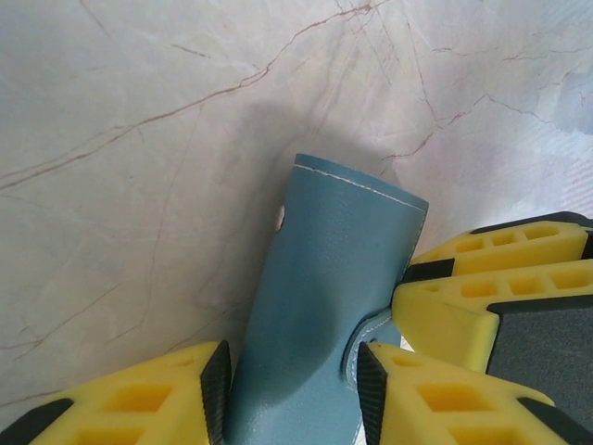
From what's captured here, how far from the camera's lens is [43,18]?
55 mm

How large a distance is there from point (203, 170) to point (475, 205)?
0.488 feet

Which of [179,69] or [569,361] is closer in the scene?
[179,69]

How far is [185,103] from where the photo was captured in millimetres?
73

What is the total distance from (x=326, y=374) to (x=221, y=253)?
0.044 metres

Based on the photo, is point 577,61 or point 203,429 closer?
point 203,429

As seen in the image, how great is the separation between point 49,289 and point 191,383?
0.104ft

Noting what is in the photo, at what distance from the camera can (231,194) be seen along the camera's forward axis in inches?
3.39

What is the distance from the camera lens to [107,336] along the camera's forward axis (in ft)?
0.254

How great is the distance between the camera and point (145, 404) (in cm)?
7.1

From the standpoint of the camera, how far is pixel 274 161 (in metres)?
0.091

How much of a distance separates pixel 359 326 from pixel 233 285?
39 millimetres

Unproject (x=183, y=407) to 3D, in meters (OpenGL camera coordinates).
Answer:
(-0.018, -0.031, -0.060)

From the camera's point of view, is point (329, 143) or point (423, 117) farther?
point (423, 117)

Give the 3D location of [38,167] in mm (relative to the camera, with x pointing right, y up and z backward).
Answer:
(-42, 9, -60)

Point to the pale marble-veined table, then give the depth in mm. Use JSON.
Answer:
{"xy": [140, 139], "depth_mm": 69}

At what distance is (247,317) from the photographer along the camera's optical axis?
103 millimetres

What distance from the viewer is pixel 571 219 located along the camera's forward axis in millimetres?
132
